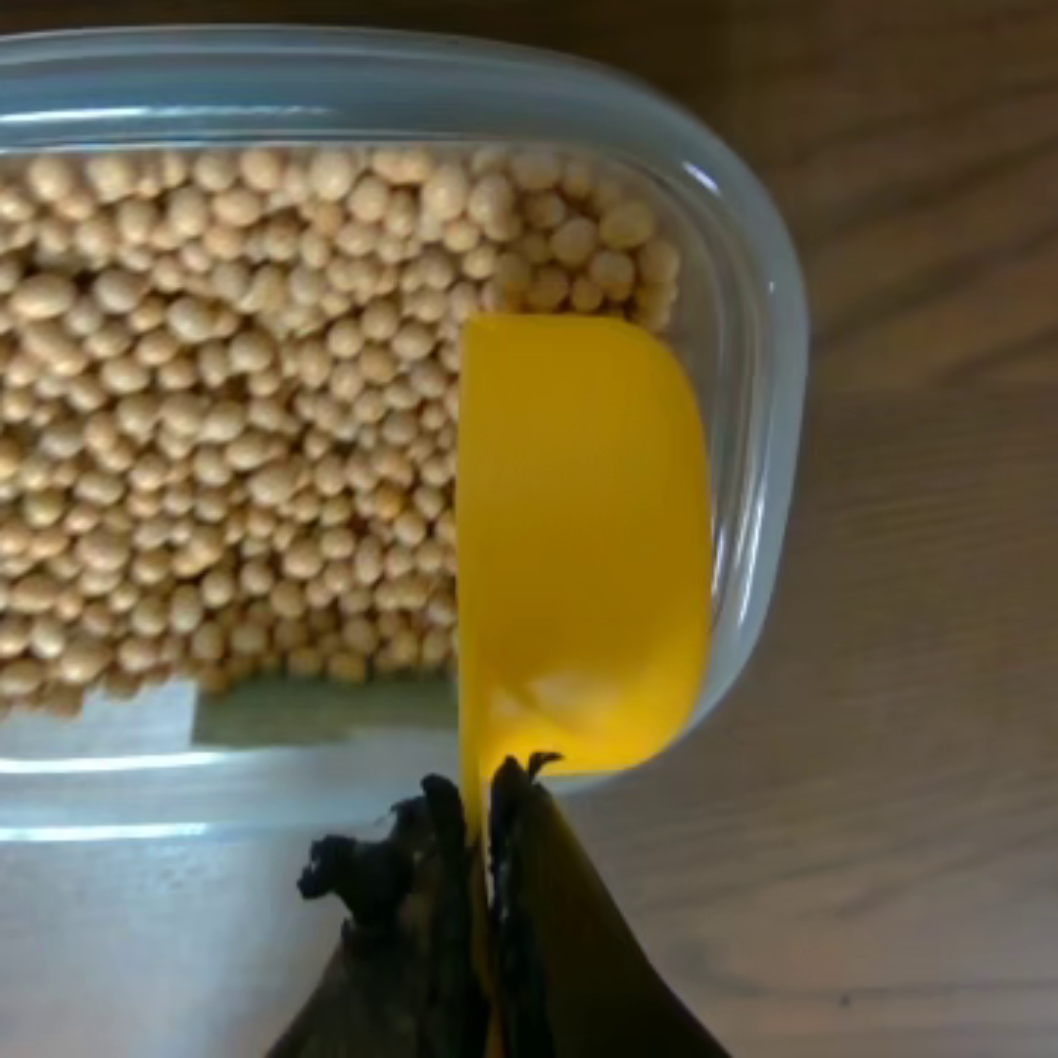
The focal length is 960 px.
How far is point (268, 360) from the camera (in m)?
0.153
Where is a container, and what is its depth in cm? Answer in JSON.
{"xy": [298, 753], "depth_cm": 16.5}
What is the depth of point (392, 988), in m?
0.063
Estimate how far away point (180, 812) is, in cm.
16.0
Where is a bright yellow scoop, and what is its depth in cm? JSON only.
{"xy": [586, 533], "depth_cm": 11.2}
